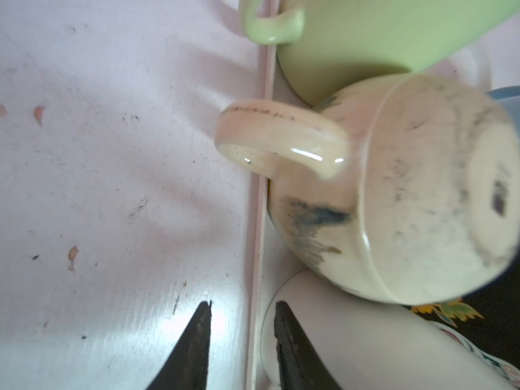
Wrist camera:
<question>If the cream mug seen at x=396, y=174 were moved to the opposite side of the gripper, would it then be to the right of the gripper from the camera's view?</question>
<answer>no</answer>
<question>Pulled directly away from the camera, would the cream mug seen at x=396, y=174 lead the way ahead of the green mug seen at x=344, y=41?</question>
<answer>no</answer>
